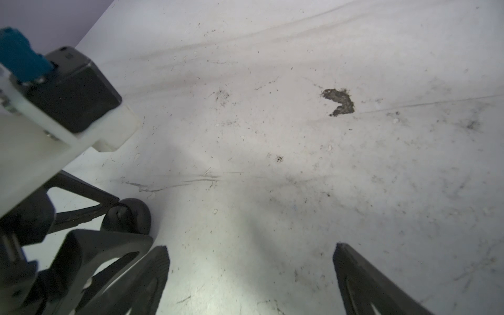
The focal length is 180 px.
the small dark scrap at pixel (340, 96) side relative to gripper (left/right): right
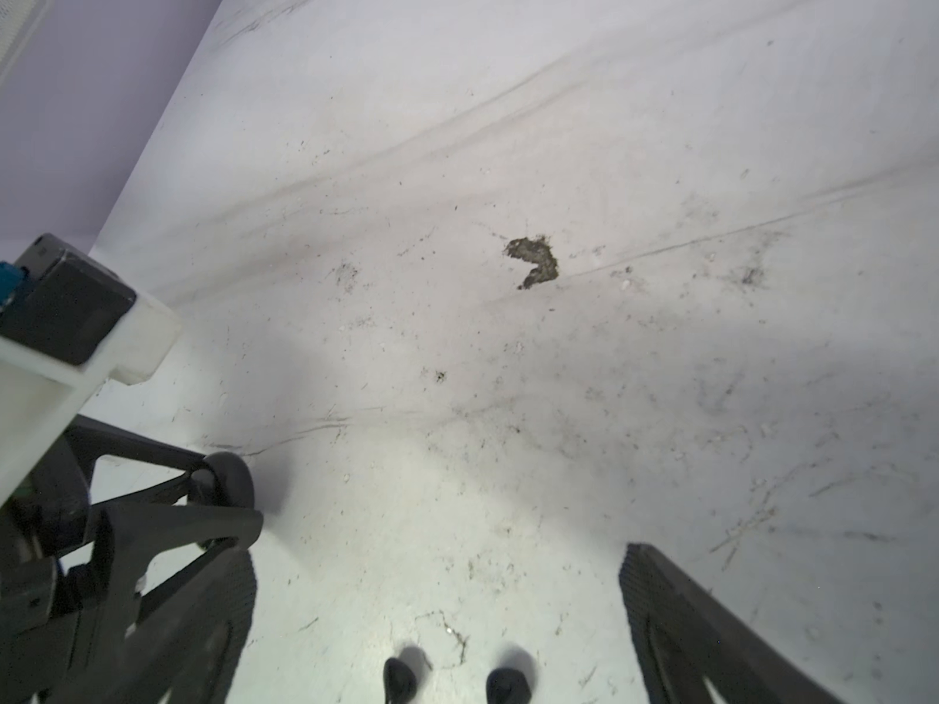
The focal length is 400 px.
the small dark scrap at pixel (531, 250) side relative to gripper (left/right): right
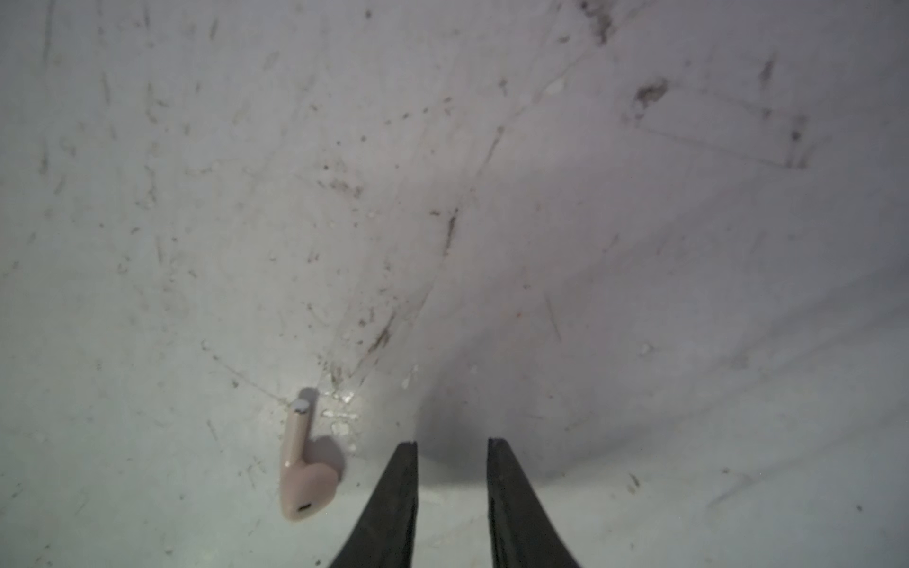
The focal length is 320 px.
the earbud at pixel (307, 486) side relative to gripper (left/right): left
